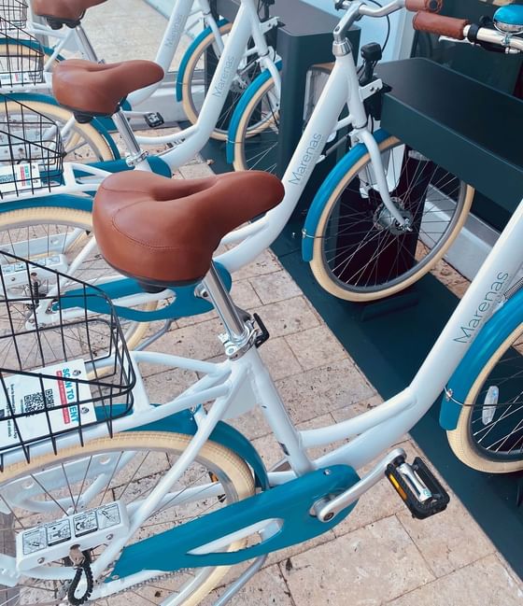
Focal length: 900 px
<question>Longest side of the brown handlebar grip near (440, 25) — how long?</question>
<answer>About 0.4 ft, I think.</answer>
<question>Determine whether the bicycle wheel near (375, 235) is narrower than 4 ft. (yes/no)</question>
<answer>Yes.</answer>
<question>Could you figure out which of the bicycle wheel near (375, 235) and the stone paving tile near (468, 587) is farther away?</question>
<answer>The bicycle wheel sits farther back.</answer>
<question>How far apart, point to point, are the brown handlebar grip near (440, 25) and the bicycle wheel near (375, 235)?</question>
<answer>About 3.6 ft, straight-line.</answer>
